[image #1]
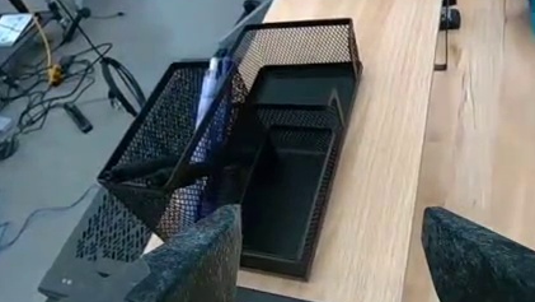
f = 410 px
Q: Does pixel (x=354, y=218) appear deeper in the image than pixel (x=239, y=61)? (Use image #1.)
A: No
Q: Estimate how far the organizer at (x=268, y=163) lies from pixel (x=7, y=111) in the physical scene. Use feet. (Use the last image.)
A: 7.8ft
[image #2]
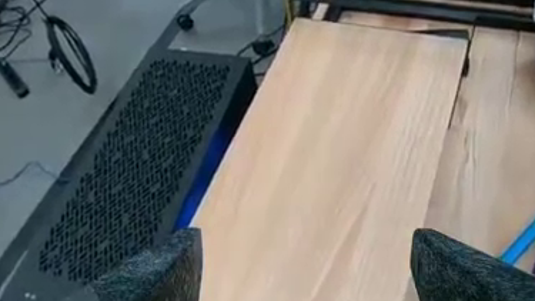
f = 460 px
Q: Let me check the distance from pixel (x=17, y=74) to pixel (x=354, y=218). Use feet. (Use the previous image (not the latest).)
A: 8.8ft
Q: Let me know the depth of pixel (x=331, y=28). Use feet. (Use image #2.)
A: 1.8ft
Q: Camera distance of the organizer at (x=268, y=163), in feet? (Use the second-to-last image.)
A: 1.1ft
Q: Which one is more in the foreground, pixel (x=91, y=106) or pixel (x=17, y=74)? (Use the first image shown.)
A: Pixel (x=91, y=106)
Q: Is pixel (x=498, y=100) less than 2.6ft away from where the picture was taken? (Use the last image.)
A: Yes
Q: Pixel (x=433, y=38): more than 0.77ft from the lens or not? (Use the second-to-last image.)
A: Yes
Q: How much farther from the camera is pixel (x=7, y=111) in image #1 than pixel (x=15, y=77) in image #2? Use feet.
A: 1.3ft
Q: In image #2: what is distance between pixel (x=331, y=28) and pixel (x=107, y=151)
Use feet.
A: 1.7ft
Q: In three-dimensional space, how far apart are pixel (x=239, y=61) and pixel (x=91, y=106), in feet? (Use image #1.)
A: 6.1ft
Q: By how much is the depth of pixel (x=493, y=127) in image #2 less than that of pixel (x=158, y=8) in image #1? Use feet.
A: 6.3ft
